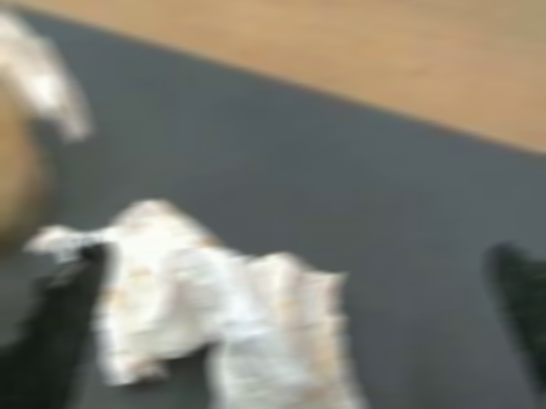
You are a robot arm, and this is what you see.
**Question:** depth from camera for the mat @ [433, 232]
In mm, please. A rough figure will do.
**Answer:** roughly 212 millimetres

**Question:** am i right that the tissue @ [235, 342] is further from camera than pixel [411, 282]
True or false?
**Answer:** false

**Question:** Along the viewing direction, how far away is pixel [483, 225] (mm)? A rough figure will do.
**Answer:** roughly 218 millimetres

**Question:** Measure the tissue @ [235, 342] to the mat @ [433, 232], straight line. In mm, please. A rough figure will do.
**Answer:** roughly 124 millimetres

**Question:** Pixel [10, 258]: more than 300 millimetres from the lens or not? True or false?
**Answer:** false

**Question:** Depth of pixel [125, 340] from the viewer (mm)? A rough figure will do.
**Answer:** roughly 143 millimetres

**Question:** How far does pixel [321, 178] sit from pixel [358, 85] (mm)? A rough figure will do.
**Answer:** roughly 84 millimetres

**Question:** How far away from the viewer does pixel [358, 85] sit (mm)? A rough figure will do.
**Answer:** roughly 296 millimetres

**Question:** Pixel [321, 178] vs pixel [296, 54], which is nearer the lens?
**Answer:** pixel [321, 178]

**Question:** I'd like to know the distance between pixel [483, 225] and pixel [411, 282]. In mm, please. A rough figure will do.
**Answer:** roughly 50 millimetres

